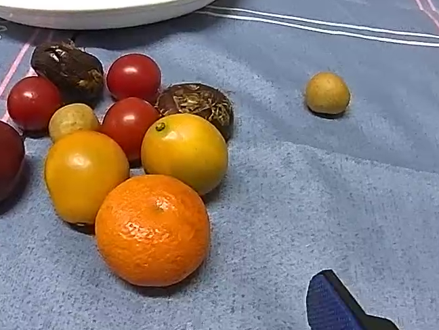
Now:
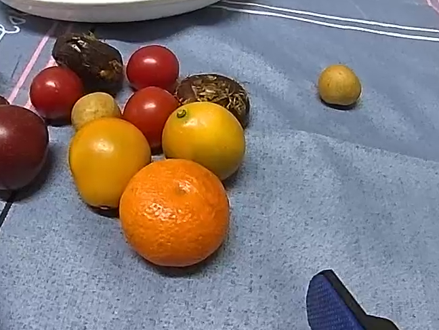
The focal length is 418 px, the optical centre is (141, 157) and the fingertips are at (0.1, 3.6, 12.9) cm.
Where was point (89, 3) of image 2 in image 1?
[70, 10]
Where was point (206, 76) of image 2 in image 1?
[188, 85]
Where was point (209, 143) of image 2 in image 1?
[189, 157]
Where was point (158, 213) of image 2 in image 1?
[134, 233]
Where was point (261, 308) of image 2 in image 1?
[244, 329]
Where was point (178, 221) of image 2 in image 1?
[155, 241]
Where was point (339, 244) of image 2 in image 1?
[327, 261]
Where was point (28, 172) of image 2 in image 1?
[3, 187]
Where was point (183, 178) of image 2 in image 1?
[161, 195]
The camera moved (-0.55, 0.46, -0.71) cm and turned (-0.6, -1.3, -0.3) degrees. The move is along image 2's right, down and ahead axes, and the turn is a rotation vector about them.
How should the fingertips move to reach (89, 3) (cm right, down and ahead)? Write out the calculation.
Same point in image 1: (70, 10)
Lens distortion: too large to triangulate
Depth ≈ 26.1 cm
Right of the camera ≈ -3.4 cm
Down from the camera ≈ -10.1 cm
From the fingertips = (right, down, depth) − fingertips = (-3.4, -10.1, 26.1) − (0.1, 3.6, 12.9) = (-3.5, -13.7, 13.2) cm
Between the fingers? no
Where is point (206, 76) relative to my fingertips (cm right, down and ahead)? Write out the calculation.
Same point in image 1: (188, 85)
Lens distortion: small
With the camera's turn undone = (188, 85) rotated by (0.6, 1.3, 0.3) degrees = (198, 81)
Parallax in x = 198 − 206 = -8 px, too small to triangulate
Depth ≈ 23.1 cm
Right of the camera ≈ 3.7 cm
Down from the camera ≈ -4.6 cm
From the fingertips = (right, down, depth) − fingertips = (3.7, -4.6, 23.1) − (0.1, 3.6, 12.9) = (3.6, -8.2, 10.2) cm
Between the fingers? no
